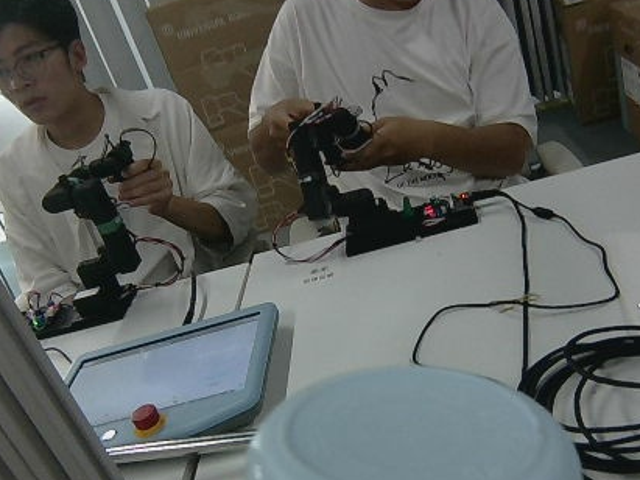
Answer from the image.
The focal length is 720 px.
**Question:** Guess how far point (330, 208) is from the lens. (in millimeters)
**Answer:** 1060

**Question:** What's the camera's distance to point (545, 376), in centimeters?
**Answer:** 70.0

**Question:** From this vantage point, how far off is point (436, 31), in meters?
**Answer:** 1.396

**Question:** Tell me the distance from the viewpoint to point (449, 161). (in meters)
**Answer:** 1.320

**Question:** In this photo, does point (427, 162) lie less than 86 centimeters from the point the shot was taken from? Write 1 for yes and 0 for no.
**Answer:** 0

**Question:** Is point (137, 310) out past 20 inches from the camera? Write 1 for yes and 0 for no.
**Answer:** 1

